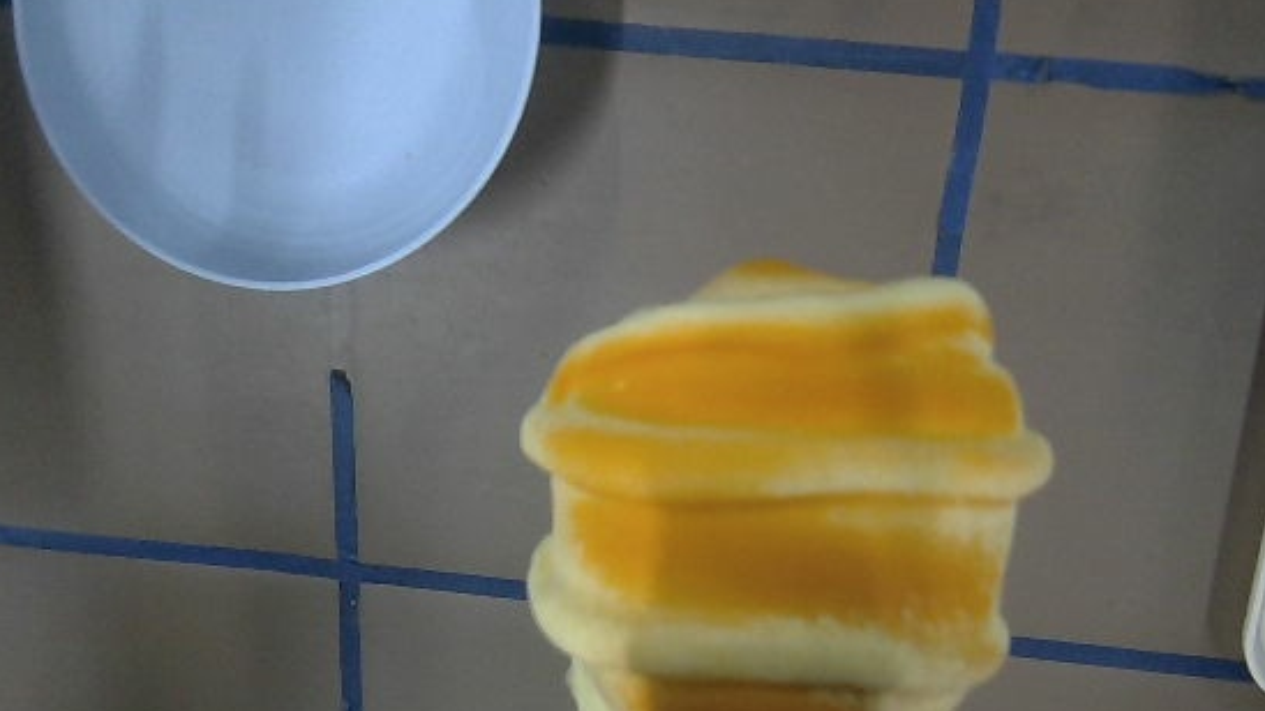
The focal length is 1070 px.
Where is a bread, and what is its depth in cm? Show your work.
Location: (783, 545)
Edge pixels: (529, 602), (1009, 548)
Span in the image = √((1009 - 529)² + (602 - 548)²) = 483 px
Actual span ≈ 7.2 cm
Distance from the camera = focal length · actual span / span in the image = 1070 · 7.2 / 483 = 16.0 cm
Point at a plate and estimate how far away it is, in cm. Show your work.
Location: (275, 70)
Edge pixels: (24, 83), (529, 83)
Span in the image = 529 - 24 = 505 px
Actual span ≈ 19.2 cm
Distance from the camera = focal length · actual span / span in the image = 1070 · 19.2 / 505 = 40.7 cm
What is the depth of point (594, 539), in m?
0.156
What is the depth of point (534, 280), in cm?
43.9
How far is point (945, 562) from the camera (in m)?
0.152
